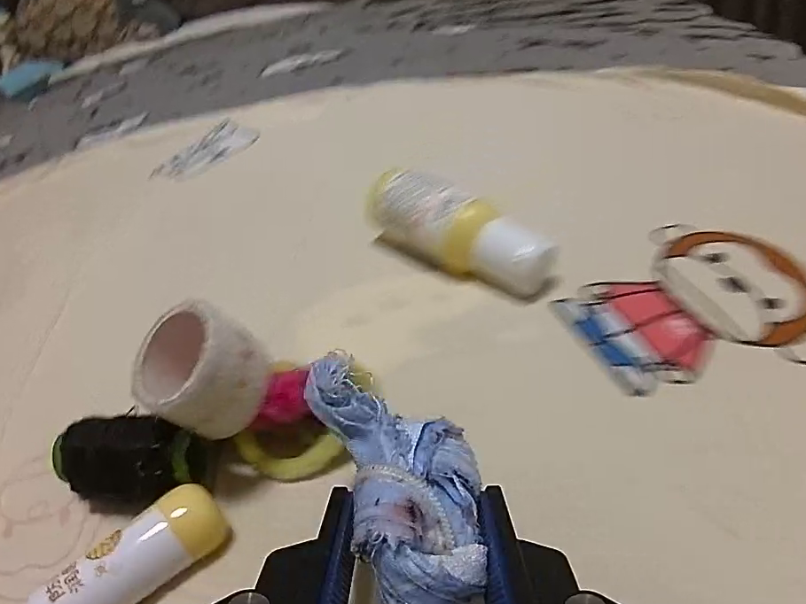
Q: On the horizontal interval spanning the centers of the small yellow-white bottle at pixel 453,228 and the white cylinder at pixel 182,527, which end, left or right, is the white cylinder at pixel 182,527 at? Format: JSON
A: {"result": "left"}
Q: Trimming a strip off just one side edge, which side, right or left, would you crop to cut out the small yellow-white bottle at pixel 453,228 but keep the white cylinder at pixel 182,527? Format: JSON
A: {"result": "right"}
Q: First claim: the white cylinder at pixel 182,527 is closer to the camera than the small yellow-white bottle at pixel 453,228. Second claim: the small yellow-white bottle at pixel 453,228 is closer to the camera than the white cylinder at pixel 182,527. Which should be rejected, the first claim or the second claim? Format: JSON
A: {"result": "the second claim"}
